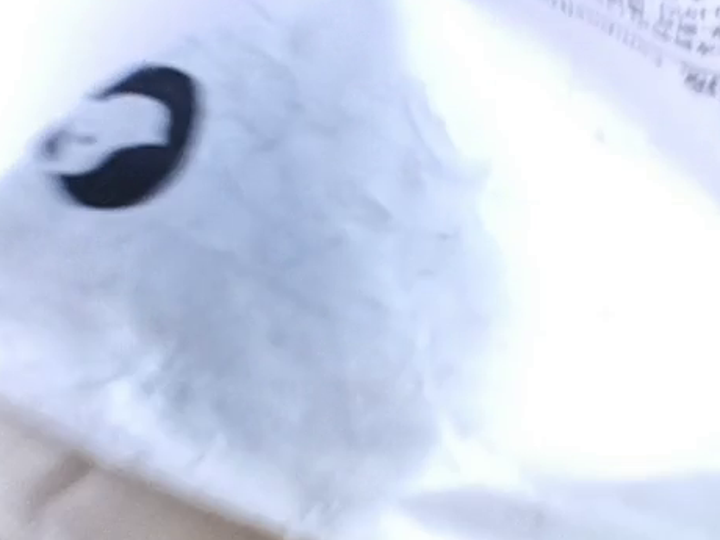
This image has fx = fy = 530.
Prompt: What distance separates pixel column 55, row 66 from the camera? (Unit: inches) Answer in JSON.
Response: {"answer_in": 20}

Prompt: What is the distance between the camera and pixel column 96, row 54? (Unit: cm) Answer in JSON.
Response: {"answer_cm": 52}

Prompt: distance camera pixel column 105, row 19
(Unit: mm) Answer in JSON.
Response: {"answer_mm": 512}

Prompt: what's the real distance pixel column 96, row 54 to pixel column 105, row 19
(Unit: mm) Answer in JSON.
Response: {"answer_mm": 42}

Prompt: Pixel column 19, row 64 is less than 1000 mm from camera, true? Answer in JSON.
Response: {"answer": true}

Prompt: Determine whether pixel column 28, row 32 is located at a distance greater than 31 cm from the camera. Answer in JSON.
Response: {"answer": true}

